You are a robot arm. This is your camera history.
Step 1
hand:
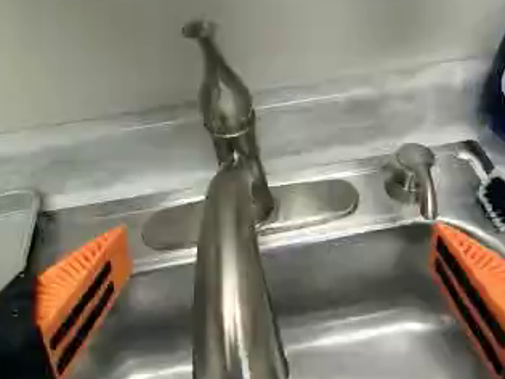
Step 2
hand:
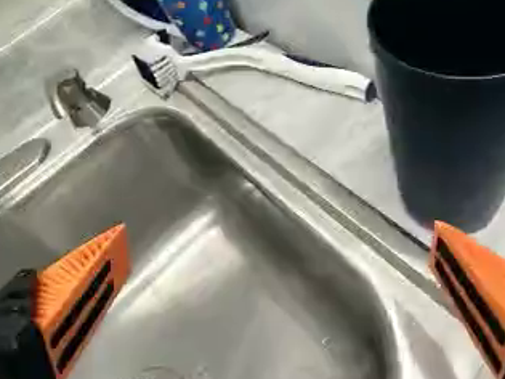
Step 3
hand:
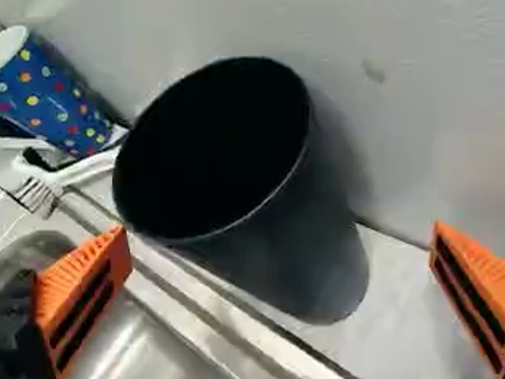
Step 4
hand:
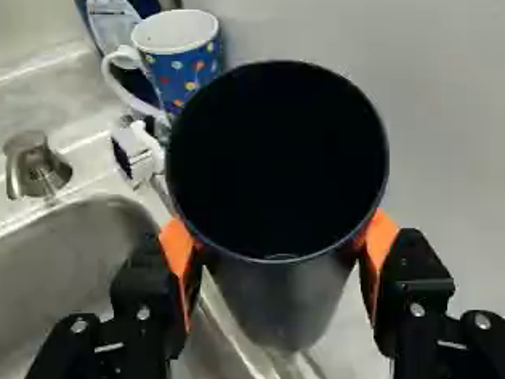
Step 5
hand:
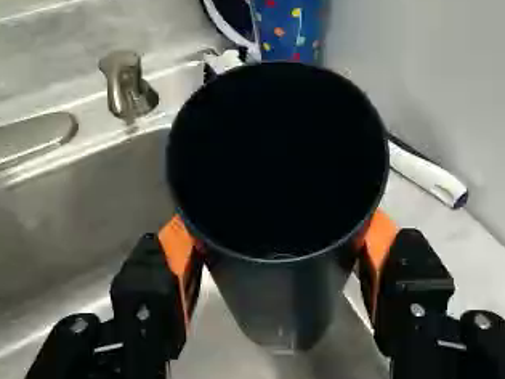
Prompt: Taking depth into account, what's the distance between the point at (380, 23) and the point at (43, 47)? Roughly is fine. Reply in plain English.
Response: The distance is about 36 cm.

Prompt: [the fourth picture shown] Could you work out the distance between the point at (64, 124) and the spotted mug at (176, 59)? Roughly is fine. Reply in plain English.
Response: ~23 cm

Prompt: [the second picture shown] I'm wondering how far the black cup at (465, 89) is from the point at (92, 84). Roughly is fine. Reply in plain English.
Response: It's about 50 cm.

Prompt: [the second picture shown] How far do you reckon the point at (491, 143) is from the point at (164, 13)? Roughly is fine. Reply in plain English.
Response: Close to 42 cm.

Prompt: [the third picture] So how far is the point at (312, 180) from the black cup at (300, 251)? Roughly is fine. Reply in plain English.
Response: ~4 cm

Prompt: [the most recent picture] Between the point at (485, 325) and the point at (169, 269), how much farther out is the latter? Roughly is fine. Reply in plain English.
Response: The point at (169, 269) is 2 cm farther back.

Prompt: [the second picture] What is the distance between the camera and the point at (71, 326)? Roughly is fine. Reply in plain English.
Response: That's 14 cm.

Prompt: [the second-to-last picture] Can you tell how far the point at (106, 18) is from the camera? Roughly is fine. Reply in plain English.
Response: Looks like 40 cm.

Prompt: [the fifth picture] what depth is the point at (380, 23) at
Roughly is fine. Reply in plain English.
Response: 33 cm or so.

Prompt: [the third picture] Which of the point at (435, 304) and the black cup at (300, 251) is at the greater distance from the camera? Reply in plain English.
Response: The point at (435, 304) is further.

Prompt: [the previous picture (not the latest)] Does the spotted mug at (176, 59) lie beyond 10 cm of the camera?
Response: yes

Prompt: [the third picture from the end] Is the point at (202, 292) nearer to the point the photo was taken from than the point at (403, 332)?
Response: no

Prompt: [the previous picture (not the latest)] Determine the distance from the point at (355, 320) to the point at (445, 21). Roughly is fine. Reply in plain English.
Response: Close to 25 cm.

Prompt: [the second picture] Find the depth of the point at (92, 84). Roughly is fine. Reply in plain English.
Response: The depth is 53 cm.

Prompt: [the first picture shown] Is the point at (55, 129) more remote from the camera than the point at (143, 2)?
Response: yes

